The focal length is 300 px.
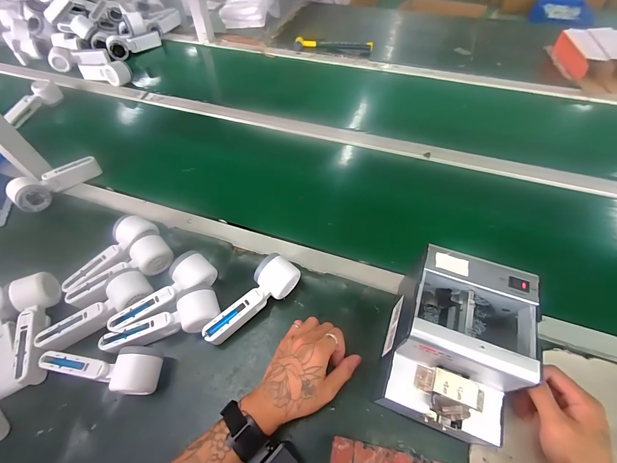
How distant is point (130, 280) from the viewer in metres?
0.466

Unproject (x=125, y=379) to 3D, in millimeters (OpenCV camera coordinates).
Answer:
(-243, 198, 382)

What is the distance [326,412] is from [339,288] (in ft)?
0.598

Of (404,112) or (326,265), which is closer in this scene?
(326,265)

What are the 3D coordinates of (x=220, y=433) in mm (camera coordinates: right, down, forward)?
(-103, 237, 342)

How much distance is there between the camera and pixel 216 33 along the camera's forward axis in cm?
101.6

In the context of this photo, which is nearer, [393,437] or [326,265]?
[393,437]

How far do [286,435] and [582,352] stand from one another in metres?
0.439

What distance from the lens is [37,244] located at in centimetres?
60.9

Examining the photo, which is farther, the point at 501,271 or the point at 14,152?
the point at 14,152

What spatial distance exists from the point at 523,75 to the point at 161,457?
1.204 metres

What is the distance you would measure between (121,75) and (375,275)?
880 millimetres

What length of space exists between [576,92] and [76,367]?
1.285 m

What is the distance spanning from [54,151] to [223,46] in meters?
0.603

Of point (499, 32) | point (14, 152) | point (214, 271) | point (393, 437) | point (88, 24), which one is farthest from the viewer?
point (499, 32)

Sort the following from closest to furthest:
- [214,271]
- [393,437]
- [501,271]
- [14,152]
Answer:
[501,271] → [393,437] → [214,271] → [14,152]

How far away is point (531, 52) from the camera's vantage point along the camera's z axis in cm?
94.5

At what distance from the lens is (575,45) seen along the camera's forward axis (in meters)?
0.878

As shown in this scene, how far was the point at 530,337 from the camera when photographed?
0.321 metres

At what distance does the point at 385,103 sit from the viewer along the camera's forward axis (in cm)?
132.1

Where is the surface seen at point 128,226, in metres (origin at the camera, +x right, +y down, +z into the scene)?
(-0.322, -0.008, 0.519)

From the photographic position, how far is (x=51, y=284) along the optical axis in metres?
0.473

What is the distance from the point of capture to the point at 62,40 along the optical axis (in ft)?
3.068
